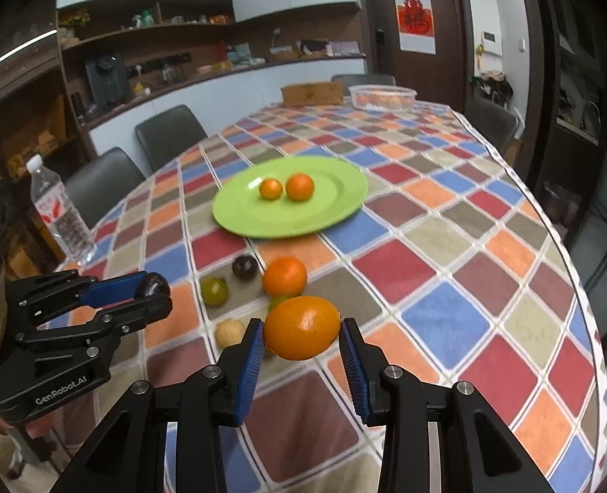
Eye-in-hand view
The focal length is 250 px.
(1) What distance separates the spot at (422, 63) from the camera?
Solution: 161.9 centimeters
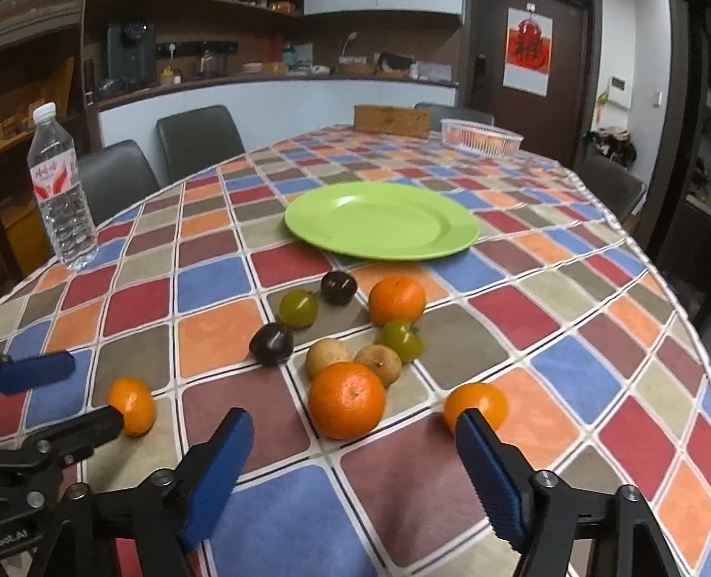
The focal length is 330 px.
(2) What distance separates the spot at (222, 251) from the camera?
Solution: 32.5 centimeters
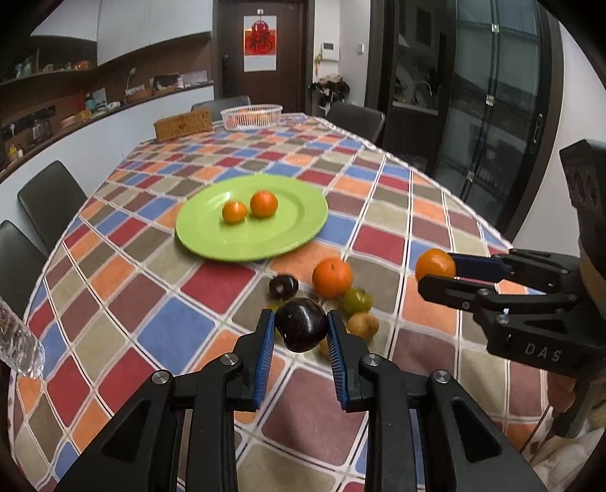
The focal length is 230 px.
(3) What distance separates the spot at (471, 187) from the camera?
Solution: 106.8 centimeters
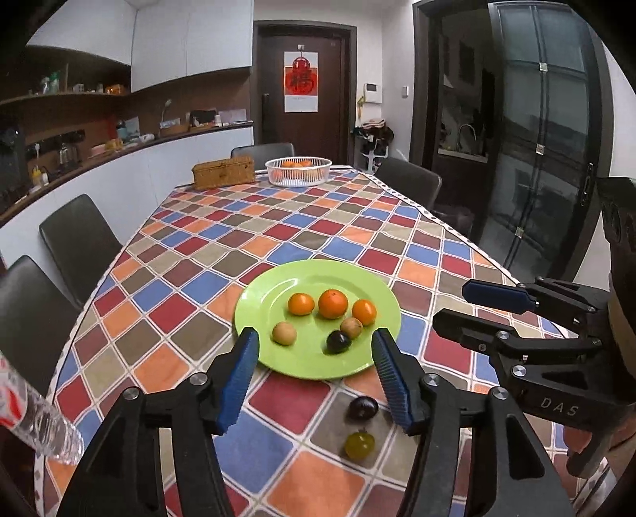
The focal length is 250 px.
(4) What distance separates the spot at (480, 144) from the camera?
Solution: 224.8 centimeters
